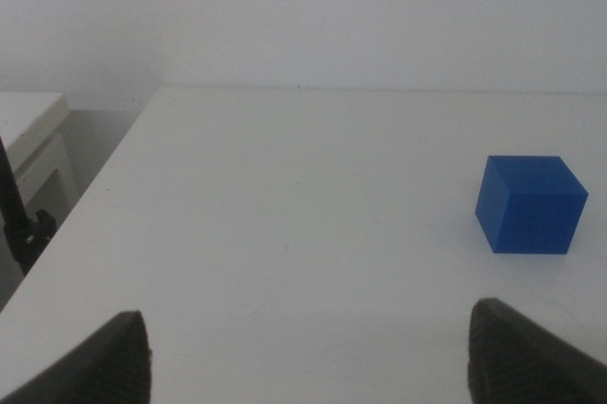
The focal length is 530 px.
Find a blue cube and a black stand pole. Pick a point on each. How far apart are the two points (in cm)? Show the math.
Blue cube: at (533, 192), depth ≈ 33.3 cm
Black stand pole: at (29, 233), depth ≈ 46.1 cm
Offset across the image ≈ 38.4 cm
Depth offset = 46.1 − 33.3 = 12.8 cm
Distance = √(offset across the image² + depth offset²) = √(38.4² + 12.8²) = 40.5 cm
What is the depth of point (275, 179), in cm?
45.0
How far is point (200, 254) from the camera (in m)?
0.364
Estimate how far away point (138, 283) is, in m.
0.339
